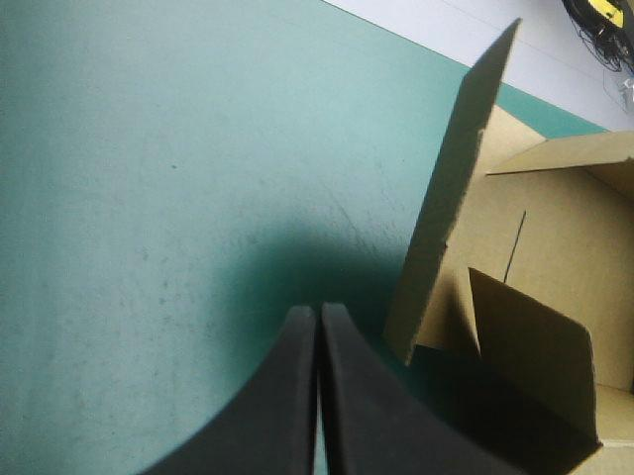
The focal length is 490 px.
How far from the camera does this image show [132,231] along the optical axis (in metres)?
0.278

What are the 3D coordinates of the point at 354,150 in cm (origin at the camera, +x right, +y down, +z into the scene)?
(3.5, -5.2, 41.1)

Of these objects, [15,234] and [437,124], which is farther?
[437,124]

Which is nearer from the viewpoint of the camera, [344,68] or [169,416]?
[169,416]

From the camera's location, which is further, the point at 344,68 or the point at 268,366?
the point at 344,68

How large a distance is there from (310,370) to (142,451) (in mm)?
192

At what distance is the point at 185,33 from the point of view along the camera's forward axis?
35.8 centimetres

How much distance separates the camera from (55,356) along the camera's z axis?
23.4 cm

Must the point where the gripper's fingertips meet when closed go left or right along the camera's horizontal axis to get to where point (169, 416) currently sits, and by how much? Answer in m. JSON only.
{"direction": "left", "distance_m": 0.074}

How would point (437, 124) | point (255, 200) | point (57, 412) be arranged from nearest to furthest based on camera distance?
point (57, 412), point (255, 200), point (437, 124)

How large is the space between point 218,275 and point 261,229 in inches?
1.85

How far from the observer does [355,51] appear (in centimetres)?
46.7

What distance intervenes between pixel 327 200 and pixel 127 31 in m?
0.180

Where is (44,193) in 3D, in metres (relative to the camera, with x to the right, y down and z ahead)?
(-0.141, -0.010, 0.260)

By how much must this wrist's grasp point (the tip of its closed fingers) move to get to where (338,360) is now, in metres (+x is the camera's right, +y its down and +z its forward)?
(0.003, -0.005, -0.031)

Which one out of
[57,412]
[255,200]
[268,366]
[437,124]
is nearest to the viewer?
[268,366]

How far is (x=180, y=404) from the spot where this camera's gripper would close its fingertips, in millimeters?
168

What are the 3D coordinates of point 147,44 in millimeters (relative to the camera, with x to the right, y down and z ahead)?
(-112, -115, 335)

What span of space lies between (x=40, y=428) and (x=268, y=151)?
0.217m

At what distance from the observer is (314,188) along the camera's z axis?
1.211 feet

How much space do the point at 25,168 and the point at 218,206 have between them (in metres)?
0.108

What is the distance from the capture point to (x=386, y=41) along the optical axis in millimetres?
505

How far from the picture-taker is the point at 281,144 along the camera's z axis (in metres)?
0.368

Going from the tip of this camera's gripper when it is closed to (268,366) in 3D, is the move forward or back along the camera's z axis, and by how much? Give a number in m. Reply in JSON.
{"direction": "back", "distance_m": 0.033}

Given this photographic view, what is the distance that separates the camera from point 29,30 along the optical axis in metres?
0.292

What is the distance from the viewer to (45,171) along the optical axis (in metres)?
0.265

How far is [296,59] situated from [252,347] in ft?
0.805
